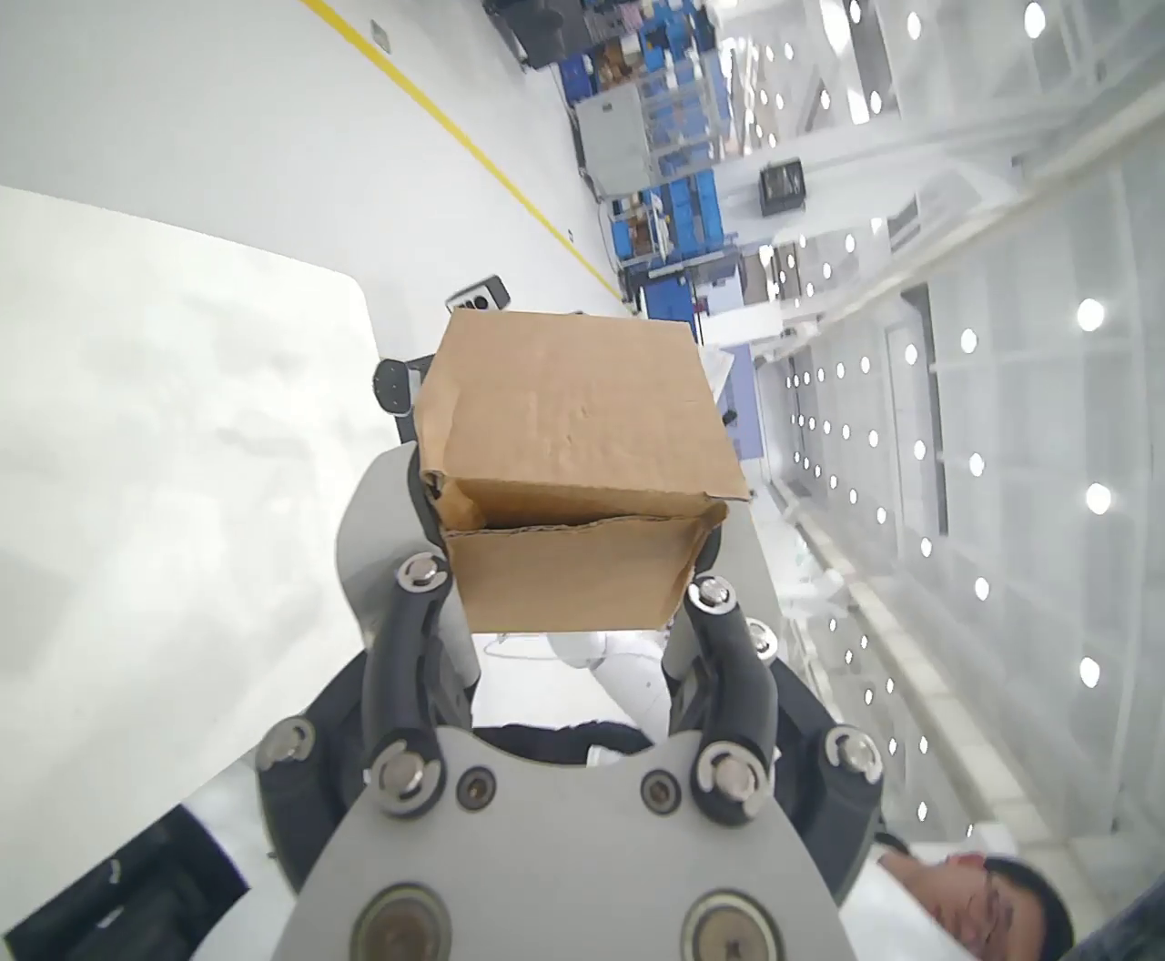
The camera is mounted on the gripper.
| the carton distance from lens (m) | 0.10 |
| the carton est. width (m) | 0.07 |
